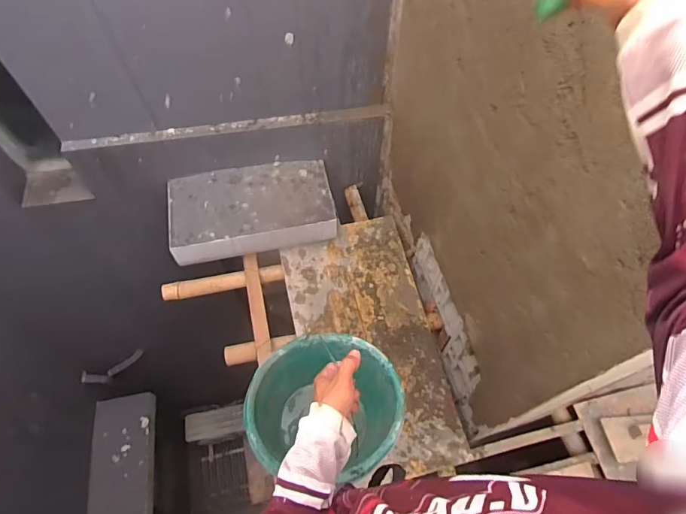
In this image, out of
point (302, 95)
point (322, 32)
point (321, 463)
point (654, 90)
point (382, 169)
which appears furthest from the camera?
point (382, 169)

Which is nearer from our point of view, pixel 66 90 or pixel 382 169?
pixel 66 90

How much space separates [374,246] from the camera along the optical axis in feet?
5.805

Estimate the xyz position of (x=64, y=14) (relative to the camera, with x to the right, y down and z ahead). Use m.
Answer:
(-0.726, -0.636, 1.183)

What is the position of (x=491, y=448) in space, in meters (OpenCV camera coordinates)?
(0.514, 0.663, 1.450)

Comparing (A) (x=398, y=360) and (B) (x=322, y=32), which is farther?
(A) (x=398, y=360)

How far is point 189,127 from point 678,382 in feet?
5.157

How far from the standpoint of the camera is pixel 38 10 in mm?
1159

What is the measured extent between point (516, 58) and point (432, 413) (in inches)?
44.26

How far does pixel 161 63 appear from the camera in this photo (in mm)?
1338

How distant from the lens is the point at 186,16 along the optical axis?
1226mm

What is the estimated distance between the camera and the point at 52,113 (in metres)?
1.406

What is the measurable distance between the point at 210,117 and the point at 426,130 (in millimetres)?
744

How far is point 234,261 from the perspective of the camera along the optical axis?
2185 millimetres

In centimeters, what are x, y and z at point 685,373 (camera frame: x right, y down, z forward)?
(24.4, 8.3, 28.8)

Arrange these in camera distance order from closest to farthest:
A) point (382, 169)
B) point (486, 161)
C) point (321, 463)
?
point (321, 463) → point (486, 161) → point (382, 169)

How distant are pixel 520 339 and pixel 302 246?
0.961 meters

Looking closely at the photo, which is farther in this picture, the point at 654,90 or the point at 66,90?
the point at 66,90

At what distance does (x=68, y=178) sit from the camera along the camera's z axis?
5.532 feet

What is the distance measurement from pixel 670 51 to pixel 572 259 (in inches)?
19.76

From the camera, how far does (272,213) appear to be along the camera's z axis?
1638 millimetres

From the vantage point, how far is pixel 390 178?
1.871m

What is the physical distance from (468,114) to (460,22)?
206 mm
